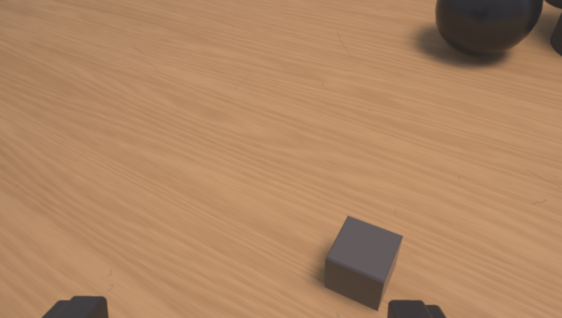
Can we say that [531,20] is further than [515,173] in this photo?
Yes

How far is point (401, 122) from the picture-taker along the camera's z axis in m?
0.248

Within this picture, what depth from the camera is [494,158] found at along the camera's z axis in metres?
0.222

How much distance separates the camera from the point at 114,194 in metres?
0.219

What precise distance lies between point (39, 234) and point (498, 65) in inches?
12.05

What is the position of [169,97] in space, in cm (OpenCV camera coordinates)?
(-7.8, -4.3, 28.3)

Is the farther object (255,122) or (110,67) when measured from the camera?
(110,67)

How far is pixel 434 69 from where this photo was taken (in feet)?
0.946

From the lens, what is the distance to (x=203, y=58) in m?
0.319

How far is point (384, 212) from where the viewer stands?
7.85 inches

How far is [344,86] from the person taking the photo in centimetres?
28.0

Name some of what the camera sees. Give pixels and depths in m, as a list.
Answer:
- ball (486, 24): 0.256 m
- cube (362, 262): 0.154 m

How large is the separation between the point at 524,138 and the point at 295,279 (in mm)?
158

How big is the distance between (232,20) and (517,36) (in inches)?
8.93

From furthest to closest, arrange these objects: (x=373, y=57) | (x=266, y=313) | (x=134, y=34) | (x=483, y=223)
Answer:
(x=134, y=34) > (x=373, y=57) > (x=483, y=223) > (x=266, y=313)

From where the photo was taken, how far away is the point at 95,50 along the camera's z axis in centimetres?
34.0

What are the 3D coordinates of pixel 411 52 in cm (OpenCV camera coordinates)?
(9.9, -8.1, 30.7)

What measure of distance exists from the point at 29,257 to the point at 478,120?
25.5 cm
